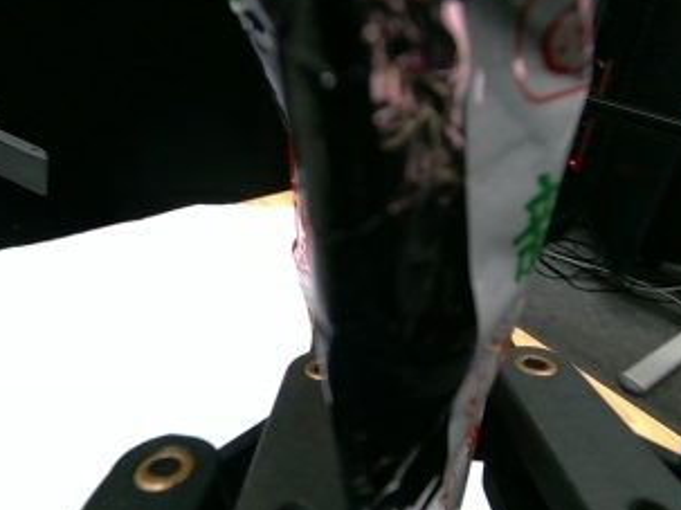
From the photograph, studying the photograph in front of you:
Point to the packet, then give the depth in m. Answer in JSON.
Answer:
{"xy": [410, 210], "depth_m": 0.039}

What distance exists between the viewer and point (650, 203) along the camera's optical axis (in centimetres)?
155.6

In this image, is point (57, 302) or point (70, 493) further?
point (57, 302)

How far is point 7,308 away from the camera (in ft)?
1.53

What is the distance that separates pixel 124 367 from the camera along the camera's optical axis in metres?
0.41

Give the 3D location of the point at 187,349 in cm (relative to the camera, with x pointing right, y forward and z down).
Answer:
(-13.4, 43.5, 8.3)

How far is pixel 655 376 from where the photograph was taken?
1334 mm

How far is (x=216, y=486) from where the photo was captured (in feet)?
0.19

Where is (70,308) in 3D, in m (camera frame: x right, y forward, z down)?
(-0.256, 0.471, 0.051)

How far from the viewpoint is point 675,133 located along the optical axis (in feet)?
2.91

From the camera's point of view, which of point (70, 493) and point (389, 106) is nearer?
point (389, 106)

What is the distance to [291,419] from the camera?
6.6 centimetres

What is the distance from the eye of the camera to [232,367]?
42.1 cm

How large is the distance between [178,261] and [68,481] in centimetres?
26.5

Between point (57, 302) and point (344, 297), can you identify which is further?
point (57, 302)

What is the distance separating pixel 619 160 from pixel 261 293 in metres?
1.66

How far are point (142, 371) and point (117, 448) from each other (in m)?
0.07

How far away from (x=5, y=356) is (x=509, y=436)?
0.47 m
